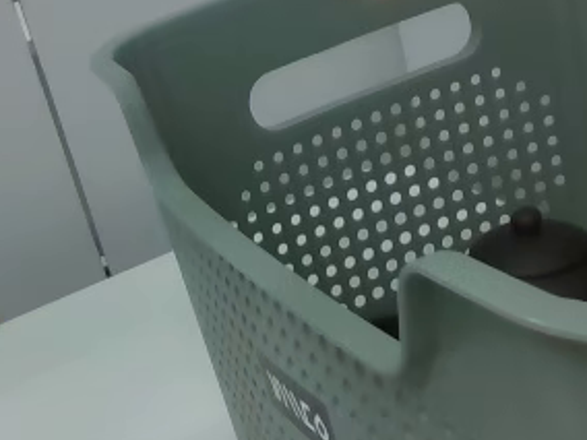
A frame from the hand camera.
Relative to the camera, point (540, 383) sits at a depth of 24.6 centimeters.
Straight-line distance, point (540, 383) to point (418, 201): 35.6 centimeters.
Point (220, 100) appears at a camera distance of 53.9 centimeters.
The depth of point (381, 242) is 59.6 centimeters.
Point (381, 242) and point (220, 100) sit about 11.2 centimeters from each other.
